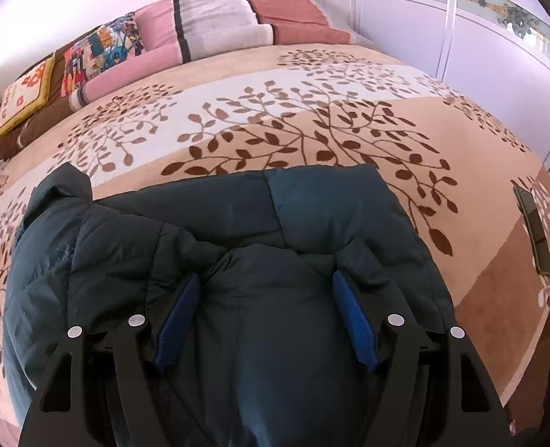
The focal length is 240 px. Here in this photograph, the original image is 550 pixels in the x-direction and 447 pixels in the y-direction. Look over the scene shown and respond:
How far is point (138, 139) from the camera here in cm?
32.9

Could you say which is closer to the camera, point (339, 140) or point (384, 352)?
point (384, 352)

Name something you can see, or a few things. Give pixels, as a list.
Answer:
- dark phone (535, 229)
- dark blue padded jacket (231, 226)

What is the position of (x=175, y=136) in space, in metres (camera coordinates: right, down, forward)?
(-0.154, -0.135, 0.320)

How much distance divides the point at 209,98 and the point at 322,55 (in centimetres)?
45.6

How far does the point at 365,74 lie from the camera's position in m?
0.48

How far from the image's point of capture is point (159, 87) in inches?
18.82

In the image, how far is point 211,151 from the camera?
11.43 inches

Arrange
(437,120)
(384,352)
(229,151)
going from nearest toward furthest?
(384,352) → (229,151) → (437,120)

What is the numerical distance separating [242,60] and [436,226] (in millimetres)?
659

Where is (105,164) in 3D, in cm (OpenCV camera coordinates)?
(-27.7, -9.5, 29.6)

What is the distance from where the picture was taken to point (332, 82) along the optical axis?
436 mm

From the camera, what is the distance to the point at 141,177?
26.7 centimetres

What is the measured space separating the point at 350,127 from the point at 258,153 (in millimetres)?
150

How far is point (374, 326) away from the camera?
0.235 feet

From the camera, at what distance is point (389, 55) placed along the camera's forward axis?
1.19m

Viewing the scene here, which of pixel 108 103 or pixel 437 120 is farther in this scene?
pixel 108 103

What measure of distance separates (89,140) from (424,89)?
2.780ft
